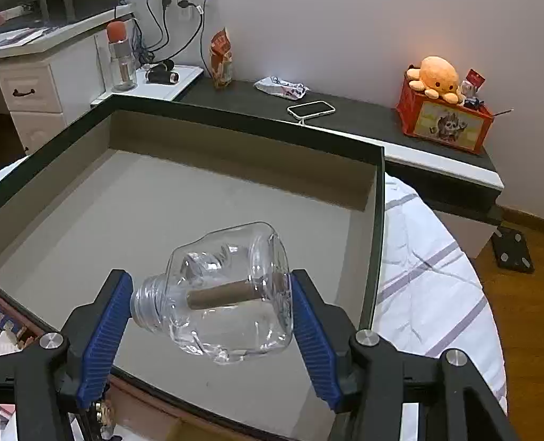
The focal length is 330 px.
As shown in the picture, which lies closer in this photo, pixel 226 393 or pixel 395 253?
pixel 226 393

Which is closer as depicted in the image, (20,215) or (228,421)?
(228,421)

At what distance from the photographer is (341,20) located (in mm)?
1002

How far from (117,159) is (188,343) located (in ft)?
0.871

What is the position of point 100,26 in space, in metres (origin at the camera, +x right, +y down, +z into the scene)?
(-0.592, -0.707, 0.910)

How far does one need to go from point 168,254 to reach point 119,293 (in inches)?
5.56

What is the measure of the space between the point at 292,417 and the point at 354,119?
1053mm

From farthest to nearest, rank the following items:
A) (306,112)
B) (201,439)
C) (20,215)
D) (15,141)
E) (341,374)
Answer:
(15,141) → (306,112) → (20,215) → (201,439) → (341,374)

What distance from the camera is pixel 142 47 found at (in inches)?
45.99

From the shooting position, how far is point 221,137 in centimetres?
30.1

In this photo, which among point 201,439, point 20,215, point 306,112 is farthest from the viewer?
point 306,112

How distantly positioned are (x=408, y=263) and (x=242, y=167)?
0.576 feet

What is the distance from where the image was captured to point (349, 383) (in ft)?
0.235

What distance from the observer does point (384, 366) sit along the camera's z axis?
0.071 m

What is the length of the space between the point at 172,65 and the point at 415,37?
96.3 centimetres

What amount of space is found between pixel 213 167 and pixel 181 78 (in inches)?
39.03

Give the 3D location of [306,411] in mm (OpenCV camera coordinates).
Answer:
(25, 110, 167)

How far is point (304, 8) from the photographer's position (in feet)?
3.266

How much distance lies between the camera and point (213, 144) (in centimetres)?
30.7

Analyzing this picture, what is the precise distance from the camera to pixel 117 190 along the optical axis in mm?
278

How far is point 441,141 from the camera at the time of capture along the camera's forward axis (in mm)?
1022

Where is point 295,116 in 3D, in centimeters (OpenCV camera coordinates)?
(8.3, -33.9, 104.2)

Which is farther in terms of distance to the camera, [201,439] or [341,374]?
[201,439]
